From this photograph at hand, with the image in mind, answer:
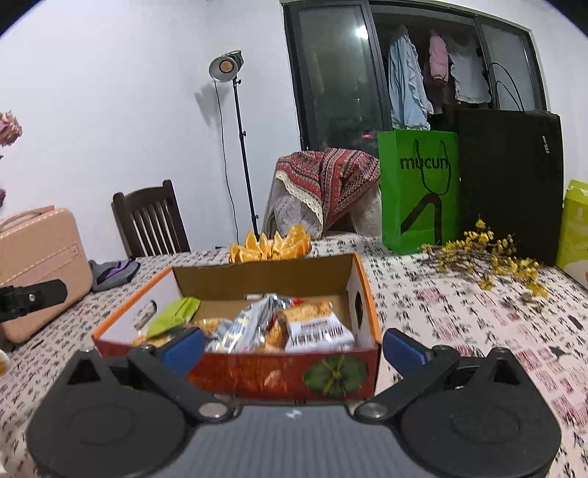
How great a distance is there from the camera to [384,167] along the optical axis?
555 millimetres

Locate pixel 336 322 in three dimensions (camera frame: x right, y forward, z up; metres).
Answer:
(0.039, 0.252, -0.054)

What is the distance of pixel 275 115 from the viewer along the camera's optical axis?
5.593ft

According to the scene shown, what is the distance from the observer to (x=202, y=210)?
1597 millimetres

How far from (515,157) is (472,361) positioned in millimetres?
553

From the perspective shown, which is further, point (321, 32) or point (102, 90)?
point (321, 32)

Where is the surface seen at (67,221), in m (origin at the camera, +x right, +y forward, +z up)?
(-0.549, 0.486, 0.107)

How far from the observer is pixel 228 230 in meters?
1.983

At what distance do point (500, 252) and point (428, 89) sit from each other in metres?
2.537

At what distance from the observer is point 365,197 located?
1179mm

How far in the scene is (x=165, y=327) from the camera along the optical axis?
31.3 centimetres

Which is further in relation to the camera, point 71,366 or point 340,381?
point 340,381

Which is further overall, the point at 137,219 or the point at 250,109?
the point at 250,109

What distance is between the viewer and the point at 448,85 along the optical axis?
2050mm

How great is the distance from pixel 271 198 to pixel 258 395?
1.165 m

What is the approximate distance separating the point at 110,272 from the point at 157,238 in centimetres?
46.4

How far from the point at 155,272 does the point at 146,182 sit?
2.071 feet

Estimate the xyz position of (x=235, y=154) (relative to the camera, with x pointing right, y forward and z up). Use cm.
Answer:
(-39.5, 170.1, 74.4)

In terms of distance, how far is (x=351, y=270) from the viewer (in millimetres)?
426

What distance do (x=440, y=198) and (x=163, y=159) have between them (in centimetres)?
123.1

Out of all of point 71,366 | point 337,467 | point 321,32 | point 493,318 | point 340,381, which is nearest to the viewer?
point 337,467

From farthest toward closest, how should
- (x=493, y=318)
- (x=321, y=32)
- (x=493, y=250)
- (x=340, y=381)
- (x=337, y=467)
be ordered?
(x=321, y=32), (x=493, y=250), (x=493, y=318), (x=340, y=381), (x=337, y=467)

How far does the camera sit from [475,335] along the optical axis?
0.954ft
